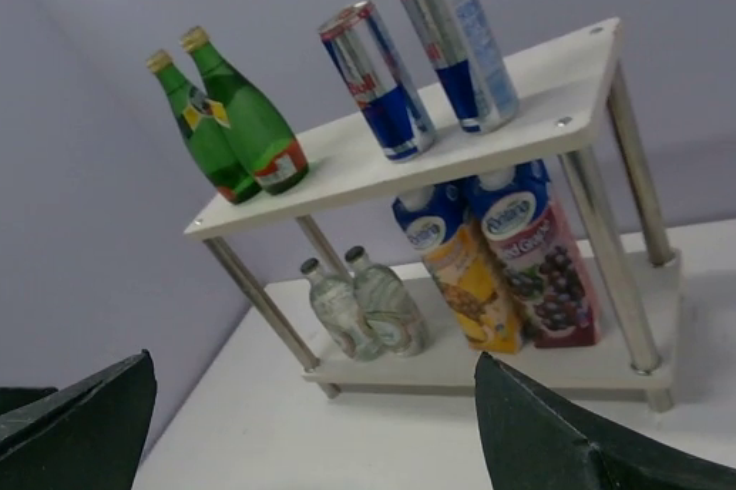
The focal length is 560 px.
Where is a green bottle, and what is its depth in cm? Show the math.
Location: (201, 133)
Edge pixels: (156, 53), (242, 201)
Size in pixels = sqrt((242 - 156)^2 + (201 - 53)^2) = 171 px
True size ≈ 18.3 cm
Distance from the camera = focal length * true size / size in pixels = 560 * 18.3 / 171 = 59.9 cm
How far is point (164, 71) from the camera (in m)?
0.606
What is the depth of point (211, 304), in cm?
119.8
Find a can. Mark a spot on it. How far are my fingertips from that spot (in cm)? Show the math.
Where the fingertips would meet: pixel (311, 367), depth ≈ 14.9 cm
Can: pixel (356, 40), depth ≈ 45.5 cm
Ahead = object depth - fingertip depth = 45.5 - 14.9 = 30.6 cm
Right of the fingertips ≈ 2.5 cm
Down from the fingertips ≈ -22.8 cm
Total distance = sqrt(ahead^2 + right^2 + down^2) = sqrt(30.6^2 + 2.5^2 + (-22.8)^2) = 38.2 cm
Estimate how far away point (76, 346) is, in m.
0.965
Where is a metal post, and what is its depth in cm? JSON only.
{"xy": [221, 249], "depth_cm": 73.1}
